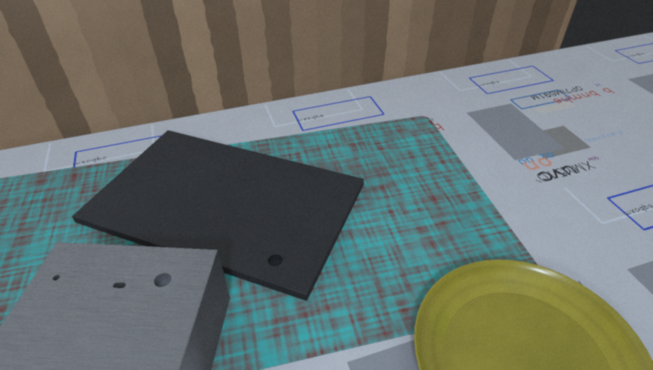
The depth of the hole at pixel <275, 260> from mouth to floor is 0.2 inches.
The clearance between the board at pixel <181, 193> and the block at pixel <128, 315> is 0.7 inches.
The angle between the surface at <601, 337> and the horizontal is 24°.
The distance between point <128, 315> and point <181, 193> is 6.2 inches.
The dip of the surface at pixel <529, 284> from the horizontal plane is 26°.
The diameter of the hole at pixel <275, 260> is 0.5 inches.
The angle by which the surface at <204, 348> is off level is 90°.
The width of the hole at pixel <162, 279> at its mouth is 0.4 inches.
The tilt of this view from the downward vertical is 48°.
